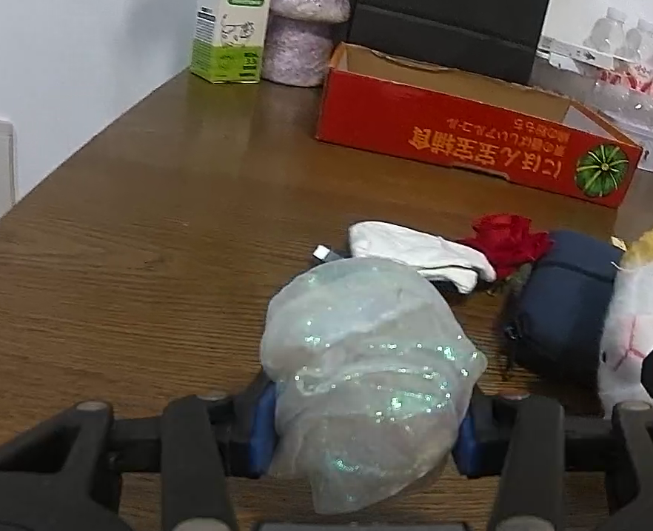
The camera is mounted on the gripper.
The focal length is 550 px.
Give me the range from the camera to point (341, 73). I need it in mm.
480 millimeters
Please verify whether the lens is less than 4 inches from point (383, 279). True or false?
false
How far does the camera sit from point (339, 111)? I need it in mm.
498 millimeters
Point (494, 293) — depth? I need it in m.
0.319 meters
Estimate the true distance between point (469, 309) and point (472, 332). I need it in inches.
0.8 inches
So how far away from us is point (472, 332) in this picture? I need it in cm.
28.2 centimeters
